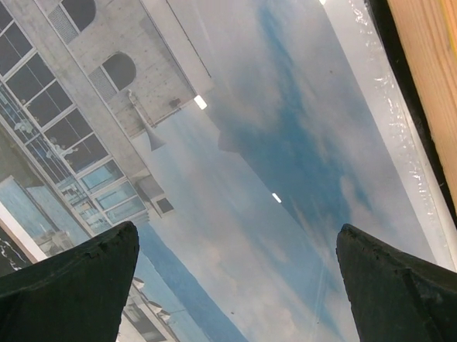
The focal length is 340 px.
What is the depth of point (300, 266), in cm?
20.6
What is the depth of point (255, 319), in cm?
23.9
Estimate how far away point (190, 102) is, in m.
0.18
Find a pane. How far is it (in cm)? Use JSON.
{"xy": [70, 129], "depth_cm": 20.9}
